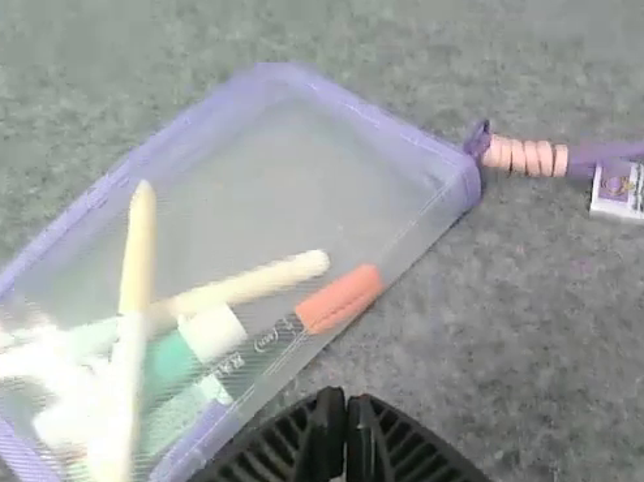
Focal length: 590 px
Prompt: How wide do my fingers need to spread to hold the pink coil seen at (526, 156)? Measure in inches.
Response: 0.6 in

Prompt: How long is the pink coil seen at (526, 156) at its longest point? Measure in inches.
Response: 1.7 in

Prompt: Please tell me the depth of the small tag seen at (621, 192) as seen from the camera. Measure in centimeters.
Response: 29.5 cm

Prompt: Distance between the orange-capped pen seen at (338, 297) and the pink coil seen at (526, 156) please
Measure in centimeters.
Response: 12.5 cm

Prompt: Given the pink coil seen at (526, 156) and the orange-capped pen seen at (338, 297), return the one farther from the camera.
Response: the pink coil

